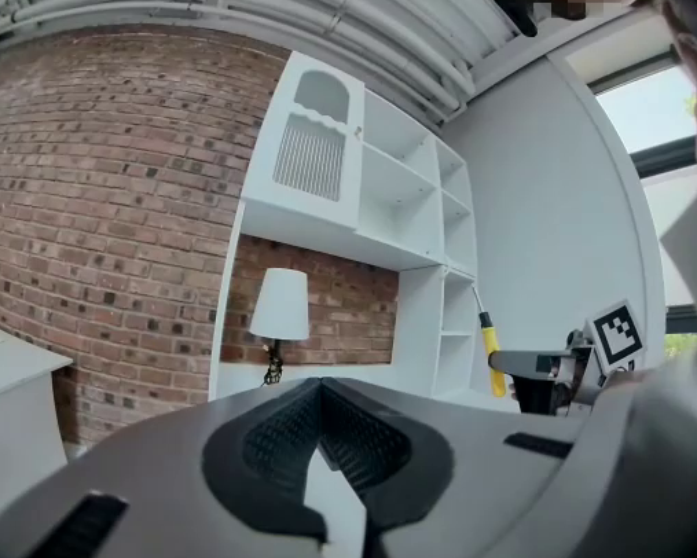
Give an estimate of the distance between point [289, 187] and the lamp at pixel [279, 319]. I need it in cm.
31.6 cm
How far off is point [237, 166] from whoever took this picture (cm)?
67.3 cm
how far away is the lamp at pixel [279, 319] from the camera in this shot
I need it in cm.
46.7 cm
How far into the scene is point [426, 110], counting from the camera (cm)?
147.3 cm
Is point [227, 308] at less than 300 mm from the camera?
no
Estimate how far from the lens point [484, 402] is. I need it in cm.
68.4 cm
